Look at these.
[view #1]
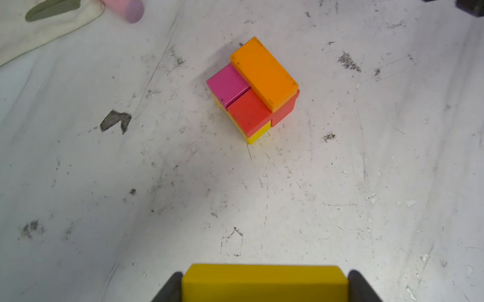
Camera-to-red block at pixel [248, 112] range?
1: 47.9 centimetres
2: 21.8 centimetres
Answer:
2
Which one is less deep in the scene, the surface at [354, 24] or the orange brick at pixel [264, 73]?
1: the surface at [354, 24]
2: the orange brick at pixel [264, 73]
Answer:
2
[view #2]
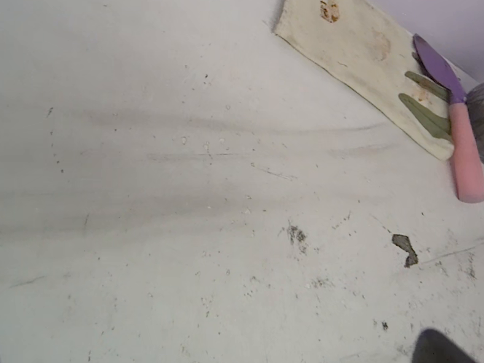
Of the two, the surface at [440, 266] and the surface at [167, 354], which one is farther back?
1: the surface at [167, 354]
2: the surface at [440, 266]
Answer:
2
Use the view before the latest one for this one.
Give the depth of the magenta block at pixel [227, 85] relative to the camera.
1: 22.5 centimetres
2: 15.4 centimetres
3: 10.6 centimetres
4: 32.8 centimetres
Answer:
1
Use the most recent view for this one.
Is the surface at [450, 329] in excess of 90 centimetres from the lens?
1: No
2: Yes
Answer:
1
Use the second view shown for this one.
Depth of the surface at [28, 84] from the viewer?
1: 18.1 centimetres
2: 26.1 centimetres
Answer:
2
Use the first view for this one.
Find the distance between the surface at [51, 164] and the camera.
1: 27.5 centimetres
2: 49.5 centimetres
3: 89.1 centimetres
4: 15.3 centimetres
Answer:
1
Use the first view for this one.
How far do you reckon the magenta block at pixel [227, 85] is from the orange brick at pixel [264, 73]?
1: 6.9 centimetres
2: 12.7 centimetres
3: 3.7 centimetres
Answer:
3
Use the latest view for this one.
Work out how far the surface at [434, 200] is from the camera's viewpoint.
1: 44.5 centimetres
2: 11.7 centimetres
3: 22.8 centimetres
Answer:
1
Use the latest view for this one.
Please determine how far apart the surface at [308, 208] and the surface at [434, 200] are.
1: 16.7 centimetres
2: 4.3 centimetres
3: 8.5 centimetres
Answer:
1
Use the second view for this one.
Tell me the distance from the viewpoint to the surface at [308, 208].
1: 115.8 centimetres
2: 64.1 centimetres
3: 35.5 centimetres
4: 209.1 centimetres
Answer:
3
